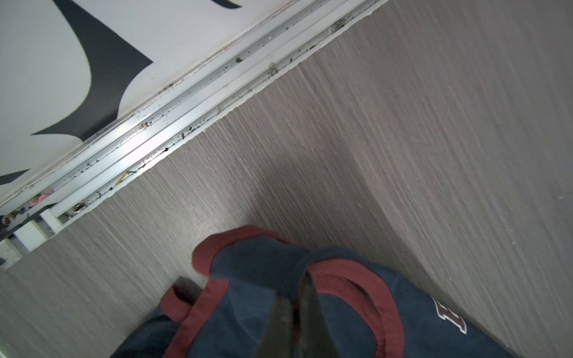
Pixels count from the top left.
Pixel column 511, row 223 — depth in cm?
22.5

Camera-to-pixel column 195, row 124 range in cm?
21.9

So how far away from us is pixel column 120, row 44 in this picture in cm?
15.5

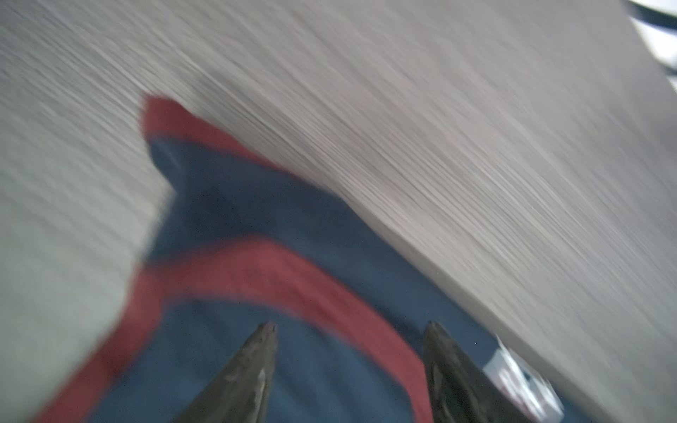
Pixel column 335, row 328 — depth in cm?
14.5

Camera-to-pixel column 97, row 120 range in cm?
11.3

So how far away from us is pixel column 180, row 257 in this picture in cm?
12.6

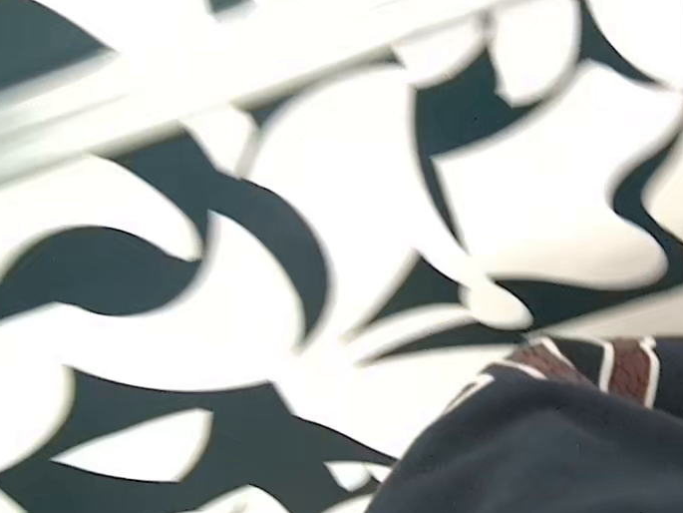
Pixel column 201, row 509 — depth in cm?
59.8

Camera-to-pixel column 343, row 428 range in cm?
54.5

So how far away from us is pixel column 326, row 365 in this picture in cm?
50.8

